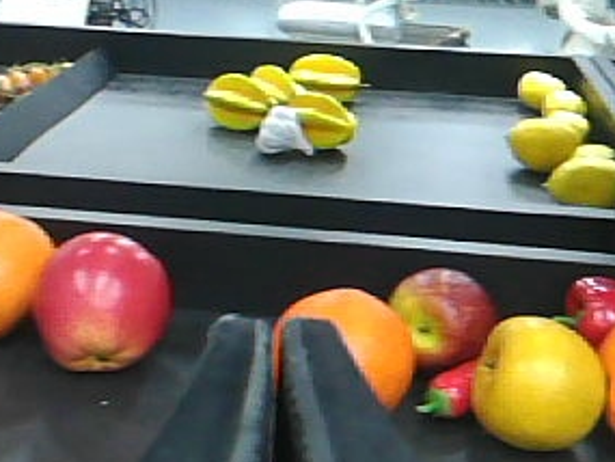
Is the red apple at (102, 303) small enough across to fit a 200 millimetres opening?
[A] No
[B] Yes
B
